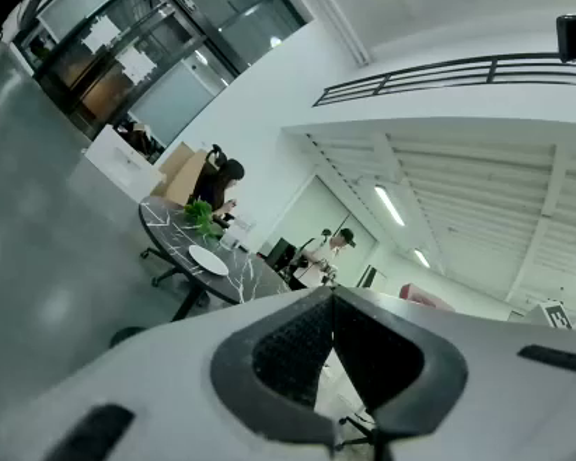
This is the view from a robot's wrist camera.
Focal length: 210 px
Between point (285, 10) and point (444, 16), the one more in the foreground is point (444, 16).
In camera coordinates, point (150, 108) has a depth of 2.9 m.
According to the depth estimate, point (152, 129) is 3.0 m from the camera.
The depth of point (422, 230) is 3.8 m.
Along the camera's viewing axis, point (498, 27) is 1.2 m out.
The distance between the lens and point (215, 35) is 2.7 m.
